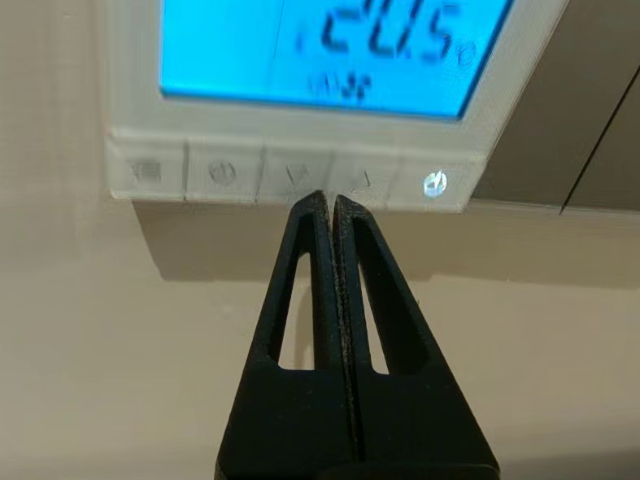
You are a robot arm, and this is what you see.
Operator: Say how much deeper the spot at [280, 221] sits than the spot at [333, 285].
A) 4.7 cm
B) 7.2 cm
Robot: A
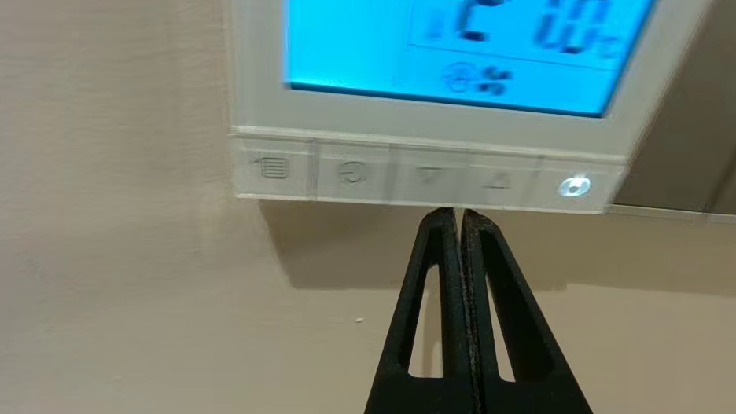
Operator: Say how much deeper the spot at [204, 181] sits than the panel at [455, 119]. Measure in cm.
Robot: 2.1 cm
